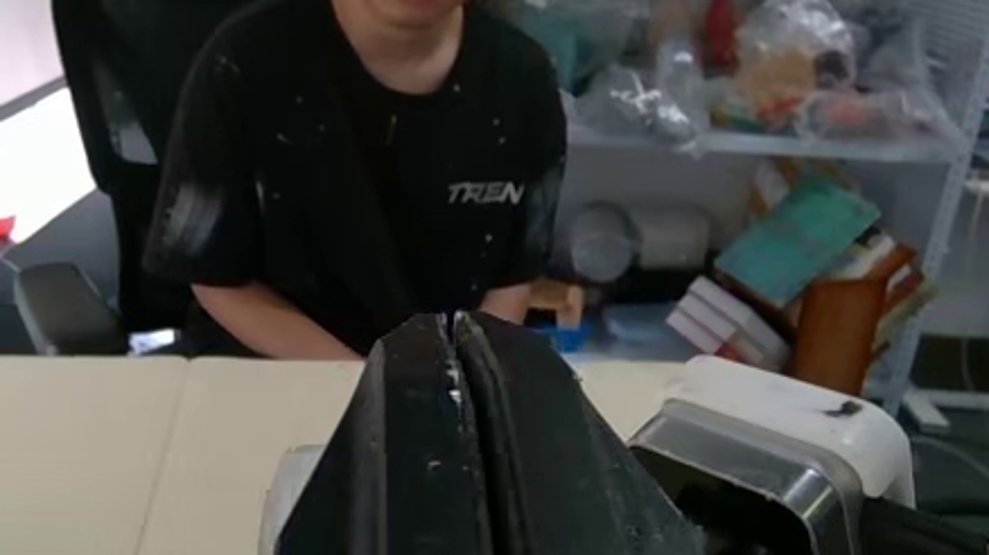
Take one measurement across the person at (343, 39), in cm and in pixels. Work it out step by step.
Physical span ≈ 33.3 cm
Opposite edges: (229, 20), (554, 75)
Span in pixels = √((554 − 229)² + (75 − 20)²) = 330 px
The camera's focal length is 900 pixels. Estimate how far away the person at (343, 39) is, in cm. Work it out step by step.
Distance from the camera = focal length × physical span / span in pixels = 900 × 33.3 / 330 = 90.8 cm
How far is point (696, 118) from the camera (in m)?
1.514
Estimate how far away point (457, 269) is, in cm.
93.0
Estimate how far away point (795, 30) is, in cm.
148.1
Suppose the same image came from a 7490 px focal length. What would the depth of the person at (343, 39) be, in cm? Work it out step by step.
Distance from the camera = focal length × physical span / span in pixels = 7490 × 33.3 / 330 = 755.8 cm
